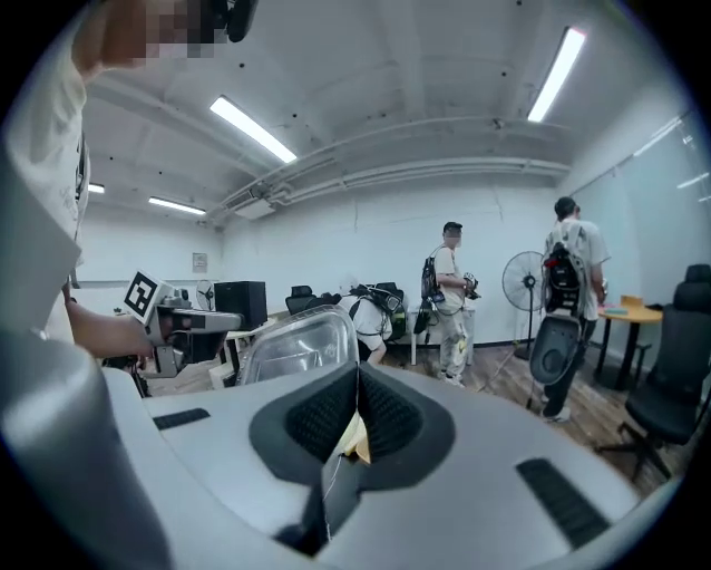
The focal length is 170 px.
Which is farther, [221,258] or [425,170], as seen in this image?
[221,258]

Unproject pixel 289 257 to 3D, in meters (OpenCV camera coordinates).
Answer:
(-1.406, -0.590, 3.422)

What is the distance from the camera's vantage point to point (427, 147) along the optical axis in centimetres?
225.7

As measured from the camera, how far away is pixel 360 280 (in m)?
2.875

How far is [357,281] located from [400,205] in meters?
1.492

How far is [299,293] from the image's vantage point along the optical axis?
8.324 feet

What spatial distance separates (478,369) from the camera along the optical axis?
65.16 inches

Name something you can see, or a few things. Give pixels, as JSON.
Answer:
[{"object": "container", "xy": [294, 346]}, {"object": "standing fan", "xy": [523, 279]}]

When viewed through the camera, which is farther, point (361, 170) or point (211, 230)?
point (211, 230)

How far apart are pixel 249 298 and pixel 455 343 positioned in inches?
81.18

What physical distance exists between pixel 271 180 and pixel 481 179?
379.0cm

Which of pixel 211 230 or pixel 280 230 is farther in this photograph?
pixel 211 230

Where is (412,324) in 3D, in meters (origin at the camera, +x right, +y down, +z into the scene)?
(0.737, 0.503, 2.078)

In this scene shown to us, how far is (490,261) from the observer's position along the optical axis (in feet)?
6.995

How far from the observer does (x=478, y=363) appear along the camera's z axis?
1799 mm

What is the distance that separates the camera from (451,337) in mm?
1476

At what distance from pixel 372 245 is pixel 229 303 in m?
2.227

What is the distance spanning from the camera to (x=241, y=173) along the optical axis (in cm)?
262.0
